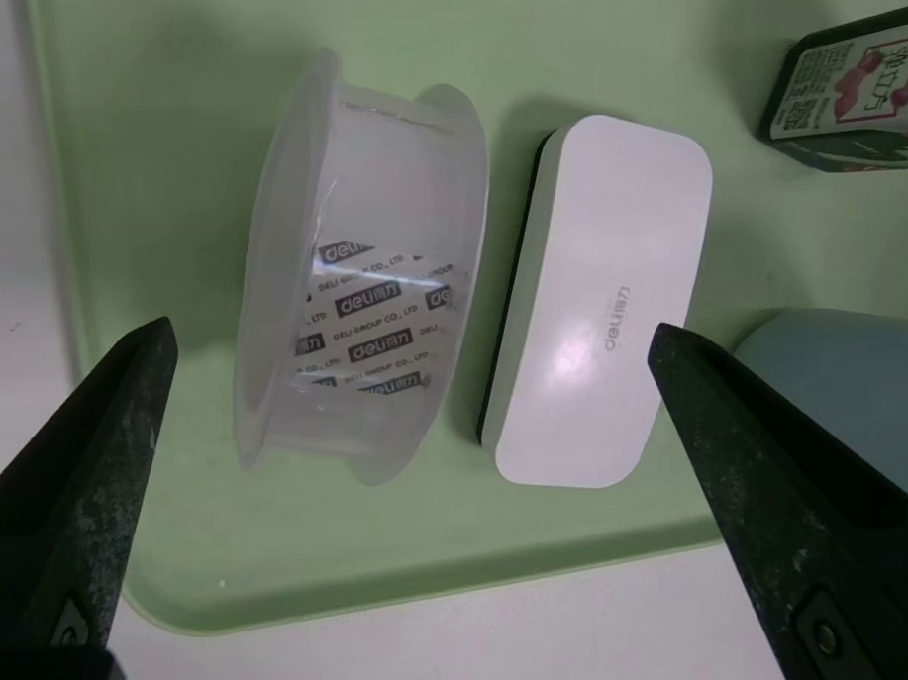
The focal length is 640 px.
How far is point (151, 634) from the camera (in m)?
0.241
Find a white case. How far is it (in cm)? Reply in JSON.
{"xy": [601, 297], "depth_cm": 21.5}
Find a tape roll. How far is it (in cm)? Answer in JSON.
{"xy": [354, 297], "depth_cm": 12.4}
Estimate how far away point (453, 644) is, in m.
0.275
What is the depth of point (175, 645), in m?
0.244
